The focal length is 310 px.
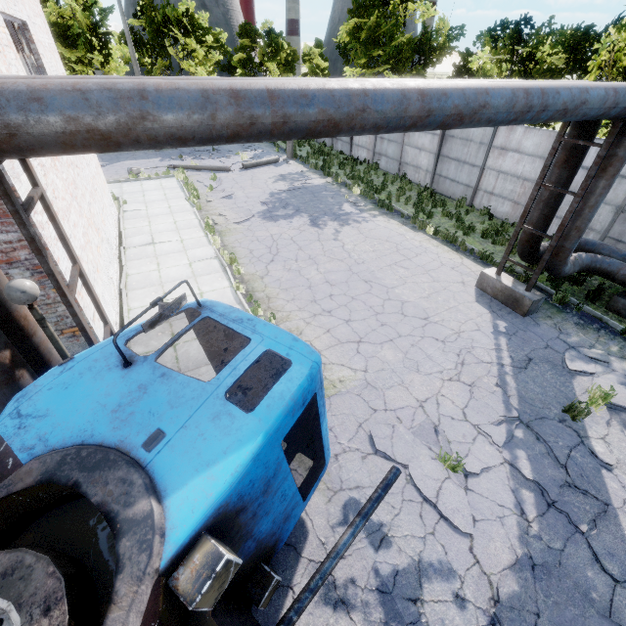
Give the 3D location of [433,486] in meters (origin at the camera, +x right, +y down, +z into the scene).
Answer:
(2.02, 2.91, 5.25)

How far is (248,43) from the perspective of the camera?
27172mm

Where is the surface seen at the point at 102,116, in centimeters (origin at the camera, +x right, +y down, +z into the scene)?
(-185, -172, 275)

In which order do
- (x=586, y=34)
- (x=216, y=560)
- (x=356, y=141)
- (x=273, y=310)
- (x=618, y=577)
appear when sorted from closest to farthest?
(x=216, y=560) → (x=618, y=577) → (x=273, y=310) → (x=586, y=34) → (x=356, y=141)

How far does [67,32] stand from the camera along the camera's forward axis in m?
20.5

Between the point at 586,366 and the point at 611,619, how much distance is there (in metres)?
5.19

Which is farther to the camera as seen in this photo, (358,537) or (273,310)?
(273,310)

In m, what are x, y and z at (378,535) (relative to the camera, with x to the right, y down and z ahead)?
(0.98, 3.36, 4.72)

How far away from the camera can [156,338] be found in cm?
794

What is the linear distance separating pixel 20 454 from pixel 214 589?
1.92 metres

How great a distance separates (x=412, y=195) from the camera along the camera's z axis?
1722 cm

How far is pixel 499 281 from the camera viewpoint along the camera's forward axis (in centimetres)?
933

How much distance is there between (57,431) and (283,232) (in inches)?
446

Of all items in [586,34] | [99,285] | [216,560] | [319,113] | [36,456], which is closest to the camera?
[216,560]

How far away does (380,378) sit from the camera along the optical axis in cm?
710

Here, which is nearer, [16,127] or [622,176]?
[16,127]

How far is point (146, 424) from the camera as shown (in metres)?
2.67

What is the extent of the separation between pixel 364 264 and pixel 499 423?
654cm

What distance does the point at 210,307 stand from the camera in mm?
3648

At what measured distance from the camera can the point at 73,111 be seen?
8.72 feet

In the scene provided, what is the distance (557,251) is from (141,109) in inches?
387

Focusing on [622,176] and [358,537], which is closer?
[358,537]

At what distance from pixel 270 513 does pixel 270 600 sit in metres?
1.52
